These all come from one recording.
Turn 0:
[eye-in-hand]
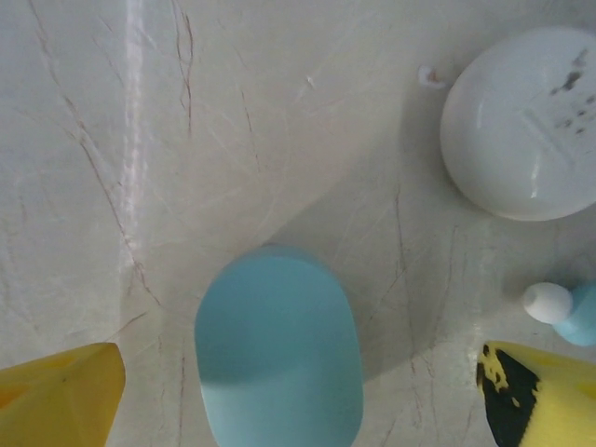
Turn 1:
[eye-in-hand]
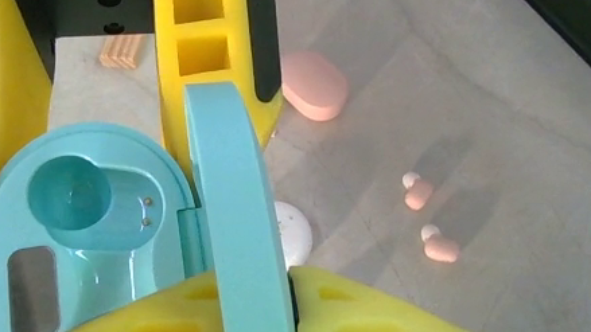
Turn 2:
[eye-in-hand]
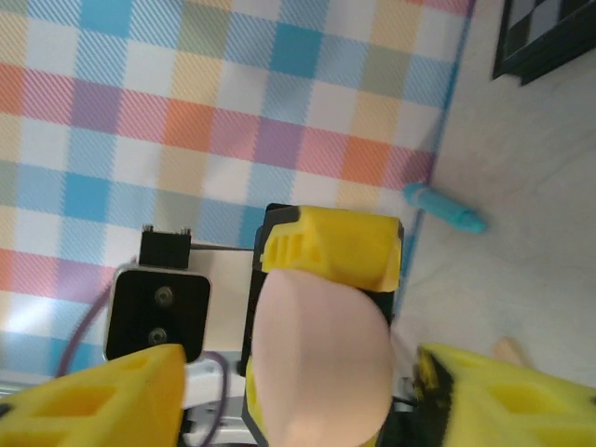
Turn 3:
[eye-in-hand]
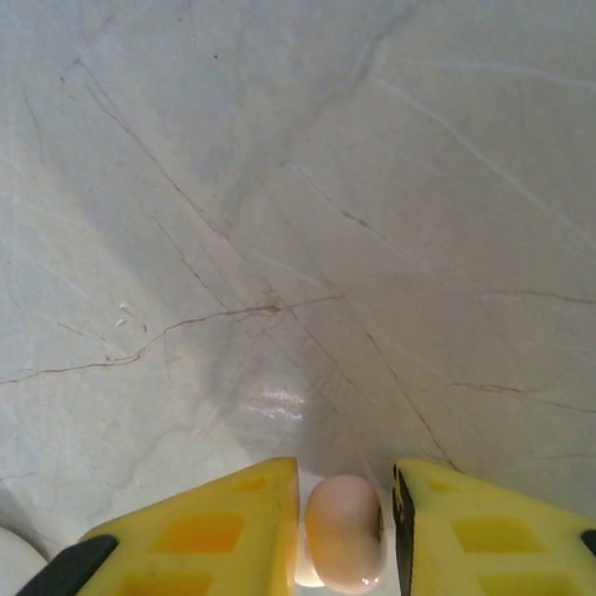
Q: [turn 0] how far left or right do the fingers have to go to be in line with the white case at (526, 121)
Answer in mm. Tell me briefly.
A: Roughly 55mm right for the white case at (526, 121).
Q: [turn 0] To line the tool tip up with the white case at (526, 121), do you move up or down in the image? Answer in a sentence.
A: Go up to aim at the white case at (526, 121).
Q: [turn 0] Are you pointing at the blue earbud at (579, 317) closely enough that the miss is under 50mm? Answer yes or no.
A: no
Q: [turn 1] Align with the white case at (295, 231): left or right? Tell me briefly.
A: Right!
